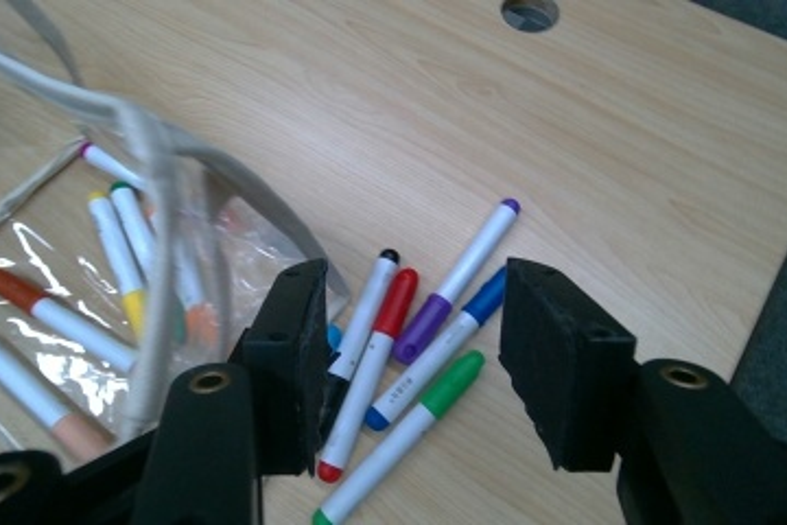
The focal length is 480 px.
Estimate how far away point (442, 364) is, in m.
0.288
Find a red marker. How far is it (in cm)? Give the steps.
Position in the image: (394, 311)
Edge pixels: (326, 479), (410, 270)
Size in the image = √((410 − 326)² + (479 − 270)²) = 225 px
Real size ≈ 13.3 cm
Depth = focal length × real size ÷ size in the image = 480 × 13.3 ÷ 225 = 28.4 cm
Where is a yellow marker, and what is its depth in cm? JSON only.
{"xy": [130, 278], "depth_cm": 30.6}
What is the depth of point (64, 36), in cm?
40.9
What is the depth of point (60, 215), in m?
0.341
